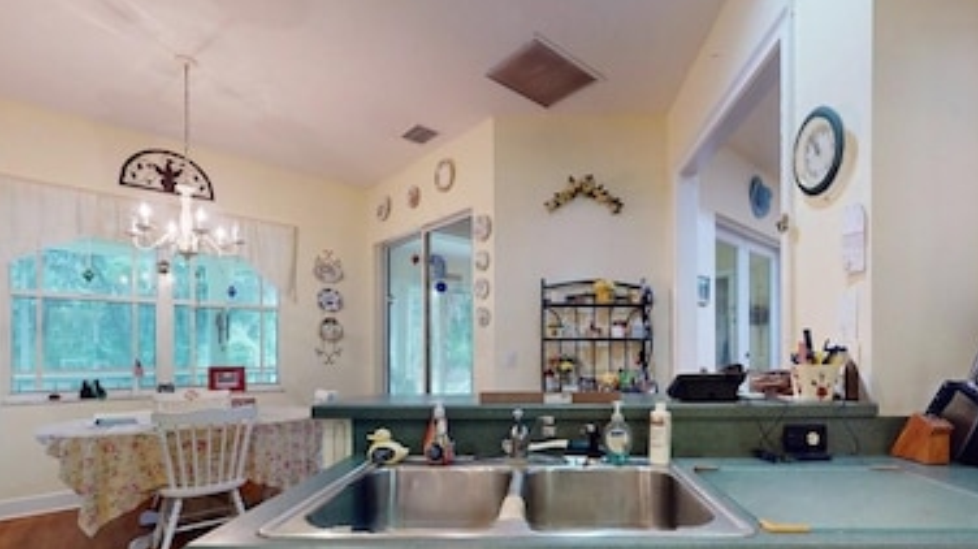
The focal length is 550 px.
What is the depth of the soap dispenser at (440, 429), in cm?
141.1
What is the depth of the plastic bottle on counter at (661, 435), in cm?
134.9
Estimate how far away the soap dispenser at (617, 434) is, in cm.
139.4
